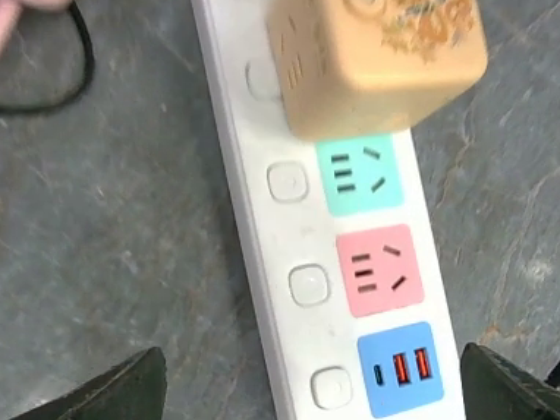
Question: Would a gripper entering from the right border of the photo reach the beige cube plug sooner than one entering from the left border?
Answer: yes

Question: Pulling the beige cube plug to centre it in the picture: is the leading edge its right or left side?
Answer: left

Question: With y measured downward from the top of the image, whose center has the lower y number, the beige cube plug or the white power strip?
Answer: the beige cube plug

